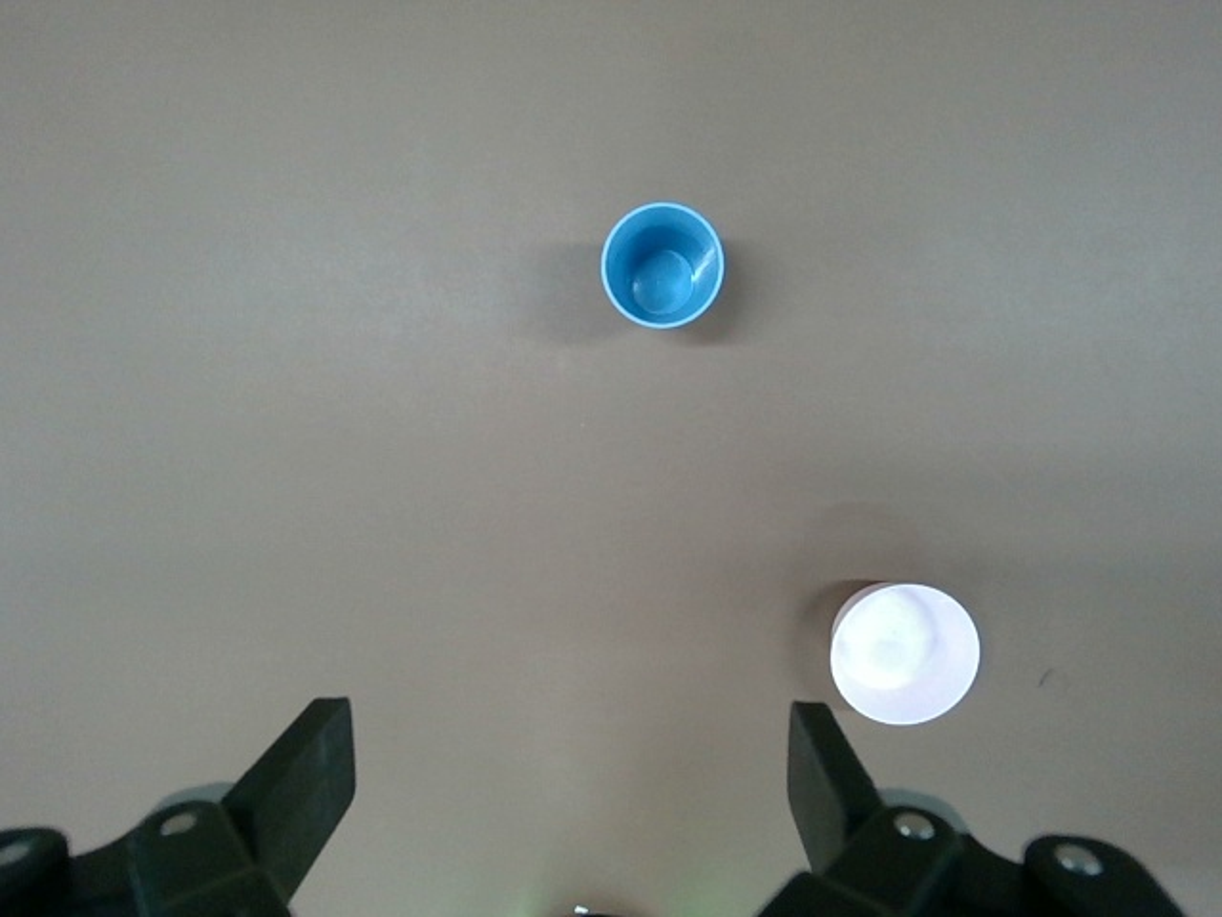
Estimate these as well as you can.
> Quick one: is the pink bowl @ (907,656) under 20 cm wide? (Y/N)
Y
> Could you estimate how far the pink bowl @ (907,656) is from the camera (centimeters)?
approximately 63.3 cm
